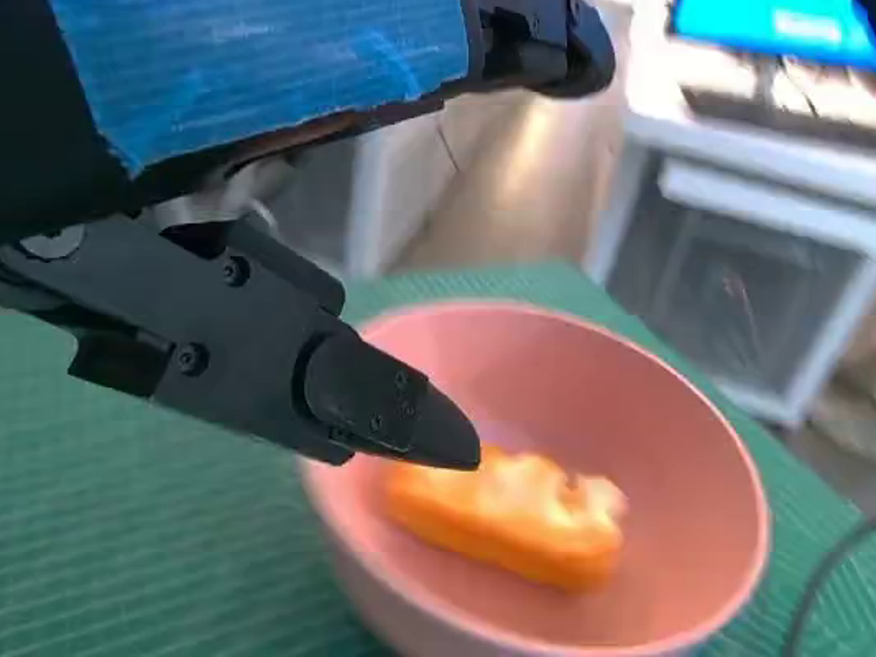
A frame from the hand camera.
How wide should I open the fingers to get around the bread at pixel (513, 513)?
5.1 cm.
Report the longest visible dimension of the bread at pixel (513, 513).
10.6 cm.
which is nearer, the bowl at pixel (546, 385) or the bread at pixel (513, 513)
The bread.
